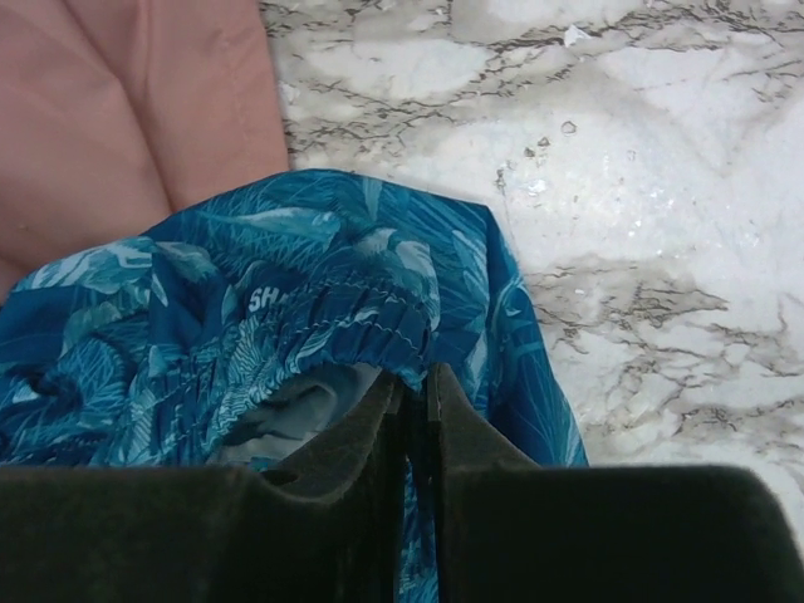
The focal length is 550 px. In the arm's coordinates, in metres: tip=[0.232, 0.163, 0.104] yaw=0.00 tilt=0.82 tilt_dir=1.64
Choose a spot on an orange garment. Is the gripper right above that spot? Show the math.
Orange garment: at (92, 106)
Going straight down, the gripper lands at: (422, 373)
Gap right in the picture ≈ -0.133 m
Gap up in the picture ≈ 0.094 m
Picture right, in the arm's axes = (cos(yaw), sin(yaw)) = (cos(0.00), sin(0.00)) = (1.000, 0.000)
Picture up, in the arm's axes = (-sin(yaw), cos(yaw)) = (0.000, 1.000)
Move = gap right · picture right + gap up · picture up = -0.133 · (1.000, 0.000) + 0.094 · (0.000, 1.000) = (-0.133, 0.094) m
Target = tip + move = (0.232, 0.163) + (-0.133, 0.094) = (0.099, 0.257) m
Distance to move = √((-0.133)² + 0.094²) = 0.163 m
Lined up (within 0.02 m)? 0.163 ≥ 0.02, so no
